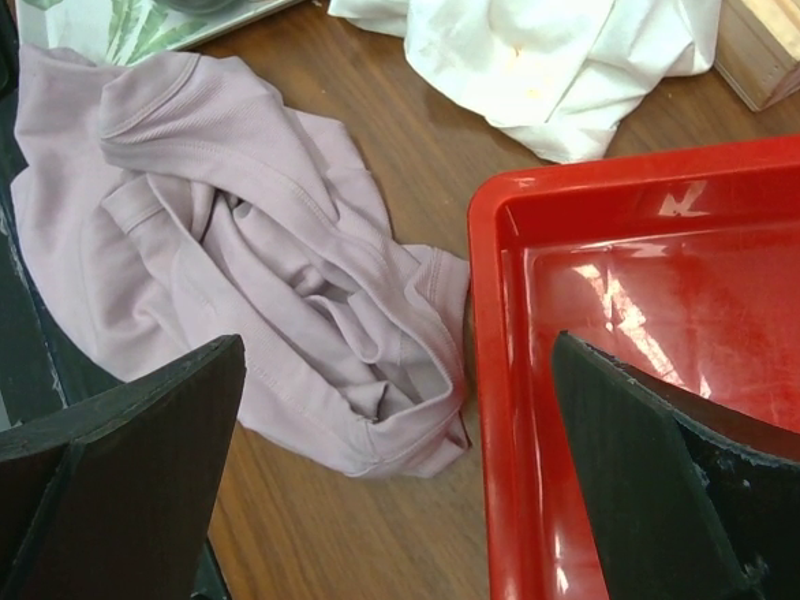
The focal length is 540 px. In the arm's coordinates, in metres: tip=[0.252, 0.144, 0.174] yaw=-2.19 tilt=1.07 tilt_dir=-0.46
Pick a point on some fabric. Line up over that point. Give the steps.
Fabric: pixel (191, 211)
Going straight down, the gripper lands at: (467, 359)
Offset right in the picture: about -0.164 m
Offset up in the picture: about 0.088 m
Picture right, in the arm's axes = (cos(yaw), sin(yaw)) = (cos(-2.19), sin(-2.19)) = (-0.580, -0.814)
Picture up, in the arm's axes = (-sin(yaw), cos(yaw)) = (0.814, -0.580)
Move = offset right * picture right + offset up * picture up = -0.164 * (-0.580, -0.814) + 0.088 * (0.814, -0.580) = (0.167, 0.082) m
New position = tip + move = (0.252, 0.144) + (0.167, 0.082) = (0.419, 0.226) m
Distance to move = sqrt(0.167^2 + 0.082^2) = 0.186 m
Lined up to begin with (within 0.02 m)? 0.186 >= 0.02, so no
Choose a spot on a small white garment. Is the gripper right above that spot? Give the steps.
Small white garment: pixel (549, 40)
Going straight down, the gripper lands at: (467, 359)
Offset right in the picture: about 0.047 m
Offset up in the picture: about 0.171 m
Picture right, in the arm's axes = (cos(yaw), sin(yaw)) = (cos(-2.19), sin(-2.19)) = (-0.580, -0.814)
Picture up, in the arm's axes = (-sin(yaw), cos(yaw)) = (0.814, -0.580)
Move = offset right * picture right + offset up * picture up = 0.047 * (-0.580, -0.814) + 0.171 * (0.814, -0.580) = (0.112, -0.137) m
New position = tip + move = (0.252, 0.144) + (0.112, -0.137) = (0.364, 0.007) m
Distance to move = sqrt(0.112^2 + (-0.137)^2) = 0.177 m
Lined up (within 0.02 m)? 0.177 >= 0.02, so no
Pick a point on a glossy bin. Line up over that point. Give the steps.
Glossy bin: pixel (683, 260)
Going straight down, the gripper lands at: (467, 359)
Offset right in the picture: about 0.110 m
Offset up in the picture: about 0.051 m
Picture right, in the arm's axes = (cos(yaw), sin(yaw)) = (cos(-2.19), sin(-2.19)) = (-0.580, -0.814)
Picture up, in the arm's axes = (-sin(yaw), cos(yaw)) = (0.814, -0.580)
Move = offset right * picture right + offset up * picture up = 0.110 * (-0.580, -0.814) + 0.051 * (0.814, -0.580) = (-0.022, -0.119) m
New position = tip + move = (0.252, 0.144) + (-0.022, -0.119) = (0.230, 0.025) m
Distance to move = sqrt((-0.022)^2 + (-0.119)^2) = 0.121 m
Lined up to begin with (within 0.02 m)? 0.121 >= 0.02, so no
